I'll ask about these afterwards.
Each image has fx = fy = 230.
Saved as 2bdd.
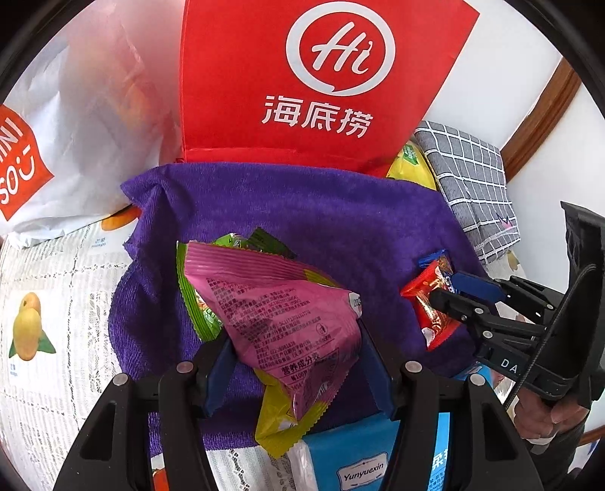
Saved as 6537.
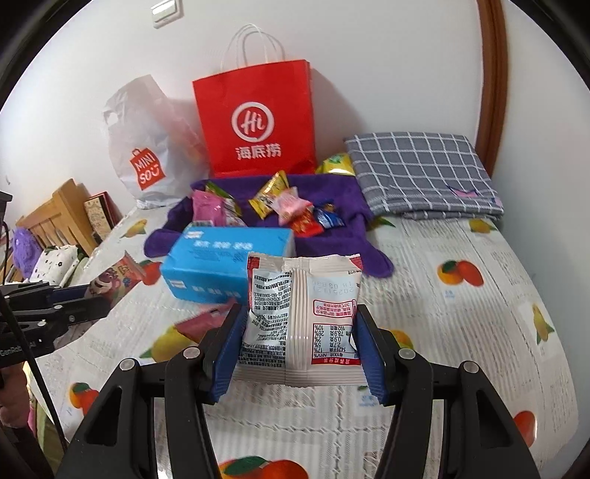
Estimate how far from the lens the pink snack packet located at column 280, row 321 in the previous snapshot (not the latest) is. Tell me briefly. Somewhere near 9.1 cm.
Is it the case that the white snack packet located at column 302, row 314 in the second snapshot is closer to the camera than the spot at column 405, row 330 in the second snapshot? yes
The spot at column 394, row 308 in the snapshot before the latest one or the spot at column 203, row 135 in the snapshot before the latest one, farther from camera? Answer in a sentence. The spot at column 394, row 308 in the snapshot before the latest one is the more distant one.
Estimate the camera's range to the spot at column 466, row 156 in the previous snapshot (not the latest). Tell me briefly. 29.9 cm or so.
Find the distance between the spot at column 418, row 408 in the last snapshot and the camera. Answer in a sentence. It's about 4.4 cm away.
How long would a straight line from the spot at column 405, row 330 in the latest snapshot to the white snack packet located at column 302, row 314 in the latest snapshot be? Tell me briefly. About 17.2 cm.
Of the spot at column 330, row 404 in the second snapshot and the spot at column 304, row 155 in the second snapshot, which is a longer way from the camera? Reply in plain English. Farther: the spot at column 304, row 155 in the second snapshot
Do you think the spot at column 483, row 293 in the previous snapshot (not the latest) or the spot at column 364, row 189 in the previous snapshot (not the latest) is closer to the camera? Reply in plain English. Looks like the spot at column 483, row 293 in the previous snapshot (not the latest).
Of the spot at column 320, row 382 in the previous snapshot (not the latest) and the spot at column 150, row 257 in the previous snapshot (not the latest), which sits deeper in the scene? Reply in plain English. The spot at column 150, row 257 in the previous snapshot (not the latest), by depth.
